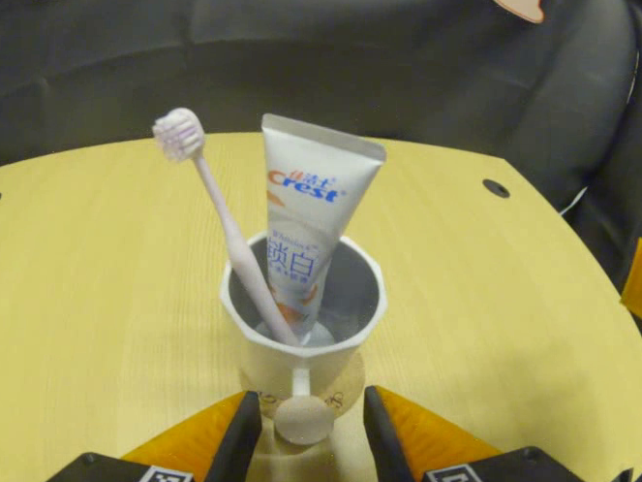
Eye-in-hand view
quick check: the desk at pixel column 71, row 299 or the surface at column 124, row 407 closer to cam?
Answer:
The surface at column 124, row 407.
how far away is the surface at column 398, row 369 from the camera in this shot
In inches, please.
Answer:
~9.9 in.
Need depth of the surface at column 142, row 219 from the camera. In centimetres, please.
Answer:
~33.7 cm.
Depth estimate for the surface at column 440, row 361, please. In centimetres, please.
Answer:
~26.1 cm.
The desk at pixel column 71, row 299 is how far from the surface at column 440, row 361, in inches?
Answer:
~15.1 in.
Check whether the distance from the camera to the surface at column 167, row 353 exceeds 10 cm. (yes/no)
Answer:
Yes.
